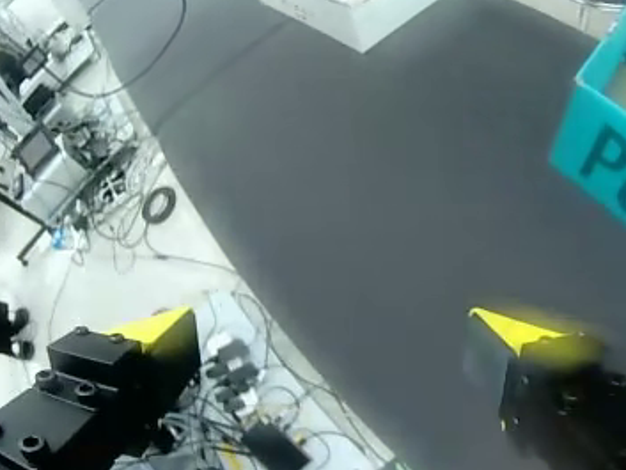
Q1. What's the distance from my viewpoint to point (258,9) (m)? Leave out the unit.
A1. 0.768

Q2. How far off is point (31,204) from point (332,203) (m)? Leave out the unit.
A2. 1.969

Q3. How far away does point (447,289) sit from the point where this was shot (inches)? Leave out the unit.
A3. 16.4

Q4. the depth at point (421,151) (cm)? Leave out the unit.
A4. 49.6

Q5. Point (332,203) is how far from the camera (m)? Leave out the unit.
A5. 0.508

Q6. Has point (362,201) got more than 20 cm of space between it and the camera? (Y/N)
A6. Y

